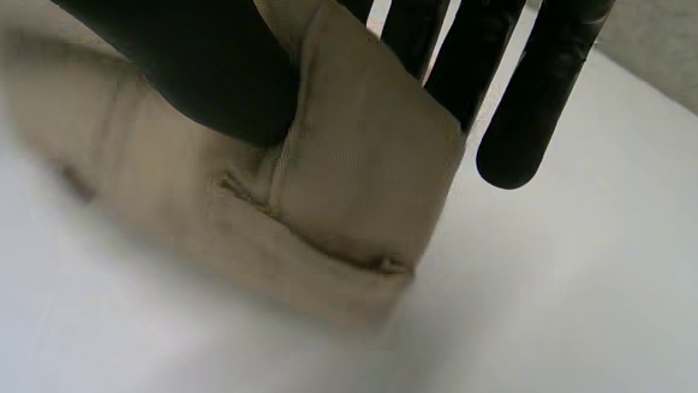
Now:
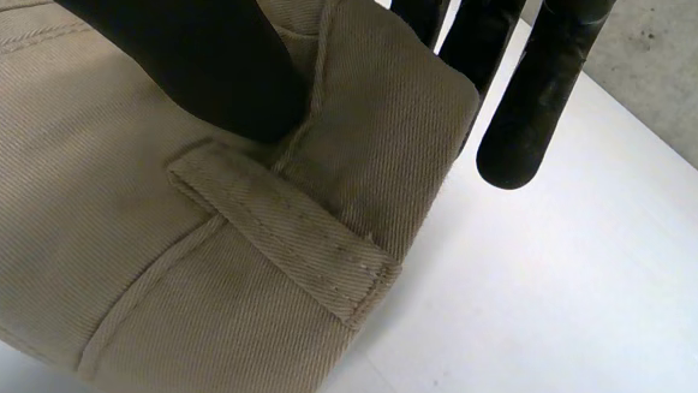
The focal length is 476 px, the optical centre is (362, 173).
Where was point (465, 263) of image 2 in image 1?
[528, 273]
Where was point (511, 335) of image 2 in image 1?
[568, 330]
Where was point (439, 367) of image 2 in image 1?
[505, 350]
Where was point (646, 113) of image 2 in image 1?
out of view
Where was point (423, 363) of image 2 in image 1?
[492, 347]
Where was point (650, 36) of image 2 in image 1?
out of view
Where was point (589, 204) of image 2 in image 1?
[654, 221]
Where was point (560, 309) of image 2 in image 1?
[617, 311]
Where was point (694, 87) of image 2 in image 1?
out of view
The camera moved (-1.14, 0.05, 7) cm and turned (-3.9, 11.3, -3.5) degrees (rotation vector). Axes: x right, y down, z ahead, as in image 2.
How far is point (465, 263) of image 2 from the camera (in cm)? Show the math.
Match in image 1: (528, 273)
Lens distortion: small
Without the rotation = (528, 273) rotated by (3.9, -11.3, 3.5) degrees = (422, 242)
Shift in x = 422 - 465 = -43 px
Pixels from centre = 422 - 362 = 60 px
Depth = (focal length * move right - pixels from centre * move ahead) / shift = (476 * (-1.14) - 60 * 7) / (-43) = (-542.64 - 420) / (-43) = -962.64 / (-43) = 22.4 cm
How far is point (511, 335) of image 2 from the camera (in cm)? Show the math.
Match in image 1: (568, 330)
Lens distortion: small
Without the rotation = (568, 330) rotated by (3.9, -11.3, 3.5) degrees = (453, 295)
Shift in x = 453 - 511 = -58 px
Pixels from centre = 453 - 362 = 91 px
Depth = (focal length * move right - pixels from centre * move ahead) / shift = (476 * (-1.14) - 91 * 7) / (-58) = (-542.64 - 637) / (-58) = -1179.64 / (-58) = 20.3 cm
